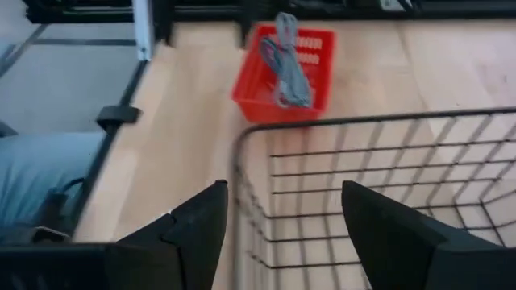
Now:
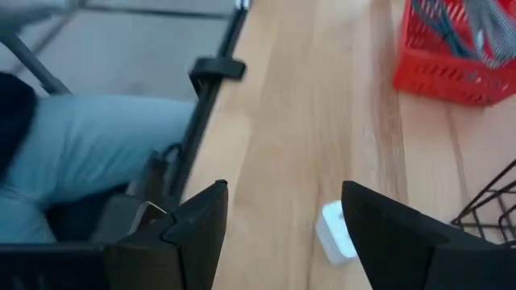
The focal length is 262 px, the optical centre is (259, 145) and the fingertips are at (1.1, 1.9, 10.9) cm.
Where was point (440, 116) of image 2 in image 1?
[278, 137]
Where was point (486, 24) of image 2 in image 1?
[281, 82]
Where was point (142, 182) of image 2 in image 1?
[40, 214]
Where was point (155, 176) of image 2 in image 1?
[53, 208]
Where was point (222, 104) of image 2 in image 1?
[118, 143]
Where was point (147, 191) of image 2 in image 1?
[42, 220]
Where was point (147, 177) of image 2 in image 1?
[46, 210]
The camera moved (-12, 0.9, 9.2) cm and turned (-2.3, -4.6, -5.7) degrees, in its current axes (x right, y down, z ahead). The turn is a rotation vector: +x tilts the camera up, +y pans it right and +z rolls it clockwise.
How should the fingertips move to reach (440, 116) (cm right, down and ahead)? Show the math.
Same point in image 1: (278, 137)
Lens distortion: small
With the camera's turn undone = (278, 137) rotated by (2.3, 4.6, 5.7) degrees = (301, 129)
Disparity in x = 301 - 440 = -139 px
Pixels from centre = 301 - 259 = 42 px
Depth = (focal length × move right - pixels from centre × move ahead) / disparity = (262 × (-12) - 42 × 9.2) / (-139) = (-3144 - 386.4) / (-139) = -3530.4 / (-139) = 25.4 cm
Right of the camera ≈ 17.8 cm
Down from the camera ≈ -2.9 cm
From the fingertips = (right, down, depth) - fingertips = (17.8, -2.9, 25.4) - (1.1, 1.9, 10.9) = (16.7, -4.8, 14.5) cm
Between the fingers? no
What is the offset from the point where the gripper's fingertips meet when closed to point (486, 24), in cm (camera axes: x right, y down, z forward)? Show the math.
Same point in image 1: (281, 82)
Lens distortion: small
With the camera's turn undone = (281, 82) rotated by (2.3, 4.6, 5.7) degrees = (310, 74)
Disparity in x = 310 - 486 = -176 px
Pixels from centre = 310 - 259 = 51 px
Depth = (focal length × move right - pixels from centre × move ahead) / disparity = (262 × (-12) - 51 × 9.2) / (-176) = (-3144 - 469.2) / (-176) = -3613.2 / (-176) = 20.5 cm
Right of the camera ≈ 18.0 cm
Down from the camera ≈ -9.6 cm
From the fingertips = (right, down, depth) - fingertips = (18.0, -9.6, 20.5) - (1.1, 1.9, 10.9) = (16.9, -11.5, 9.6) cm
Between the fingers? no
